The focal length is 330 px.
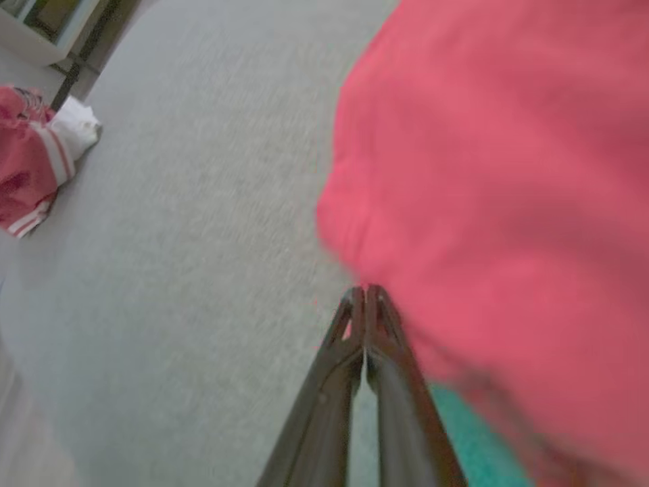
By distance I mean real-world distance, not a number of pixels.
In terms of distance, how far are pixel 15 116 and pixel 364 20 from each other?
282 millimetres

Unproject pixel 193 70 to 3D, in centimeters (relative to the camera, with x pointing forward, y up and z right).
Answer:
(29.5, 14.1, -10.6)

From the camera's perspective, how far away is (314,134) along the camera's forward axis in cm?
17.6

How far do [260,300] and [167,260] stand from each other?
0.306 ft

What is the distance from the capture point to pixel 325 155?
16.6 centimetres

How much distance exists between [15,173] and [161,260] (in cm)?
18.0

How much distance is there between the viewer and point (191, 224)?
0.220m

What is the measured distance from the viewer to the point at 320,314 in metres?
0.141

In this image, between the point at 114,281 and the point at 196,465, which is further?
the point at 114,281

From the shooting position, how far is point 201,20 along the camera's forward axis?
1.077 ft

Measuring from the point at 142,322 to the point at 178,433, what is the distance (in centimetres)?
7.7

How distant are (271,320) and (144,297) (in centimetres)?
12.0

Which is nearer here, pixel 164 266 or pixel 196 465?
pixel 196 465

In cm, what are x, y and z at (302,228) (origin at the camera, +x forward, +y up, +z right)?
(16.1, 0.7, -1.0)

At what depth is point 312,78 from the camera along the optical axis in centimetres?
19.3

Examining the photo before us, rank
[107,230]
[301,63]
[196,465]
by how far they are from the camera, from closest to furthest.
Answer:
[196,465] < [301,63] < [107,230]

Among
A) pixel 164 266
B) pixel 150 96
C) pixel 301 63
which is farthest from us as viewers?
pixel 150 96

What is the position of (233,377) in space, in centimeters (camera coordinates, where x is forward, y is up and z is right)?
(16.4, -6.6, -4.4)

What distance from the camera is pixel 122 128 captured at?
0.345 meters

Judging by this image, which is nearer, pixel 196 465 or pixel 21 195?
pixel 196 465

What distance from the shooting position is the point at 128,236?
0.269m

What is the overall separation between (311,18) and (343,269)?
0.553 ft

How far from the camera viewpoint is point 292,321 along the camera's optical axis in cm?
15.0
